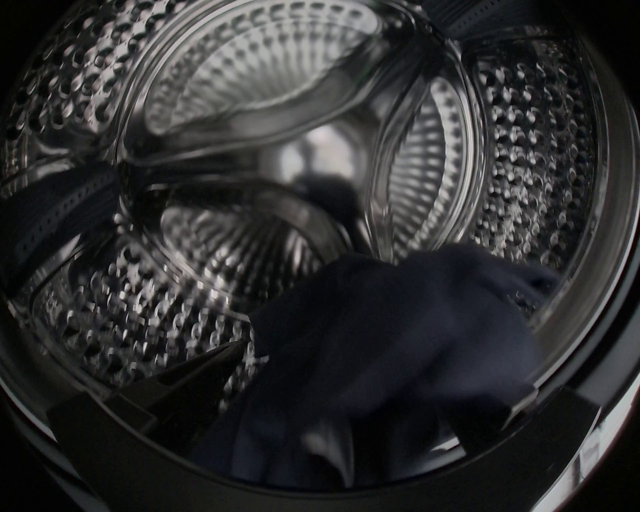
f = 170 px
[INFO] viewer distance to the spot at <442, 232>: 24.8 centimetres
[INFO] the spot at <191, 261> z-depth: 21.6 centimetres
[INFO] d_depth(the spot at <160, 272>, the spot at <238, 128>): 6.0 centimetres
